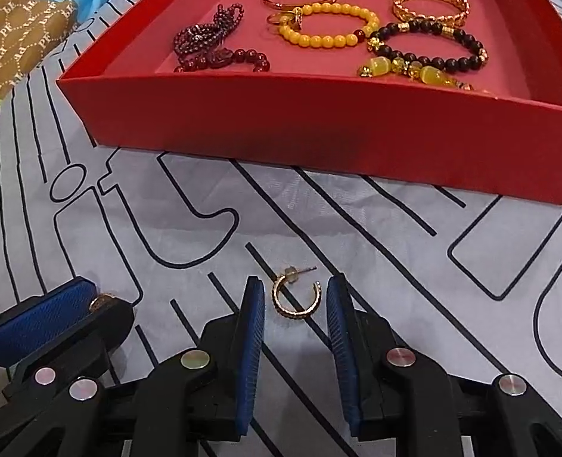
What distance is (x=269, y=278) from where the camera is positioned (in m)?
0.135

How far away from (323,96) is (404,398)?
0.093 m

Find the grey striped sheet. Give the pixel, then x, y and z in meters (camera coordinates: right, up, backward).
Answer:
(500, 334), at (0.075, -0.038, -0.108)

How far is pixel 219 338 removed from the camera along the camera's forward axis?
0.094 m

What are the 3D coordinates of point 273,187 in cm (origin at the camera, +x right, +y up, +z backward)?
(-0.3, 1.7, -15.6)

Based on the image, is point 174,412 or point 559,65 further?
point 559,65

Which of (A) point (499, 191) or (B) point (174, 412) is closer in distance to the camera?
(B) point (174, 412)

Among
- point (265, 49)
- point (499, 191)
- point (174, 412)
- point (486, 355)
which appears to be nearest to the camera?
point (174, 412)

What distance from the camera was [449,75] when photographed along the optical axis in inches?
6.82

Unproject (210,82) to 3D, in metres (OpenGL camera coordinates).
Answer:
(-0.026, 0.052, -0.124)

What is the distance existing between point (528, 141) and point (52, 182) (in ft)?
0.760

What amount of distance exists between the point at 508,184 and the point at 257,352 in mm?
112

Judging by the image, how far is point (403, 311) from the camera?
120mm

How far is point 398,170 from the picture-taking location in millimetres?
139

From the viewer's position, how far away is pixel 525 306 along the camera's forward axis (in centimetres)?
11.1

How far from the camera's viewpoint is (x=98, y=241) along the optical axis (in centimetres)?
15.7

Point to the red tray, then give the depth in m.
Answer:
(339,137), 0.132 m

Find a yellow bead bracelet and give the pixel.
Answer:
(331, 27)

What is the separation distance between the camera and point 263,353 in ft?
0.399

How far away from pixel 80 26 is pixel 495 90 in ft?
1.249
